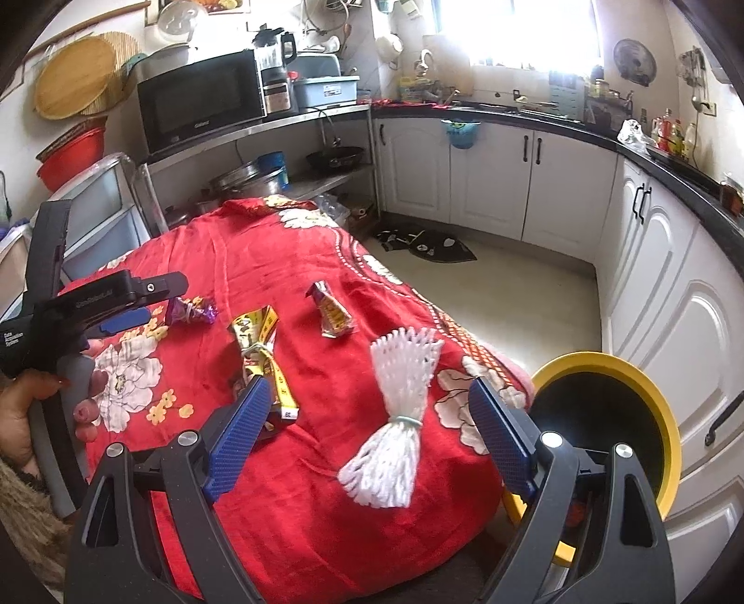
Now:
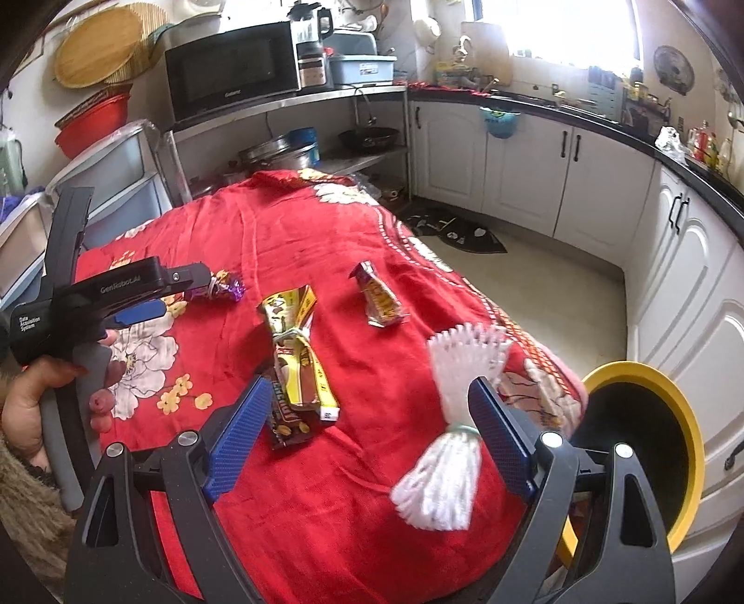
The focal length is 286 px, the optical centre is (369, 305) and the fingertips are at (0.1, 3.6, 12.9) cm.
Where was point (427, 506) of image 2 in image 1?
[365, 482]
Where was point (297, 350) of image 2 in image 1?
[261, 361]
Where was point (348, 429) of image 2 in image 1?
[307, 425]
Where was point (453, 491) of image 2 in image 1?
[390, 471]
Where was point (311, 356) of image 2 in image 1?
[272, 365]
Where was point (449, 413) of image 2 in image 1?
[389, 406]
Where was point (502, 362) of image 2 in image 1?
[434, 360]
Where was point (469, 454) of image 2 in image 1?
[407, 440]
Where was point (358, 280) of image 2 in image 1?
[314, 298]
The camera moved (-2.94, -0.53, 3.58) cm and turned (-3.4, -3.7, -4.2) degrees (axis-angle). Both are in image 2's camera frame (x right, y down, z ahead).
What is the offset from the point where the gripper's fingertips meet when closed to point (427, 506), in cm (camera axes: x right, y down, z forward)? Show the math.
In image 1: (365, 482)
Lens distortion: too large to triangulate
Depth ≈ 11.8 cm
Right of the camera ≈ 3.0 cm
Down from the camera ≈ 10.3 cm
Offset = (right, down, depth) − fingertips = (3.0, 10.3, 11.8) − (0.1, 3.6, 12.9) = (2.9, 6.7, -1.1) cm
Between the fingers? no
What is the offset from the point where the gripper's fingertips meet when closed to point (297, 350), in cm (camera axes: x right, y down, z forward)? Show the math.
In image 1: (261, 361)
Lens distortion: too large to triangulate
Depth ≈ 22.1 cm
Right of the camera ≈ -5.8 cm
Down from the camera ≈ 3.6 cm
Offset = (right, down, depth) − fingertips = (-5.8, 3.6, 22.1) − (0.1, 3.6, 12.9) = (-5.9, 0.0, 9.2) cm
Between the fingers? no
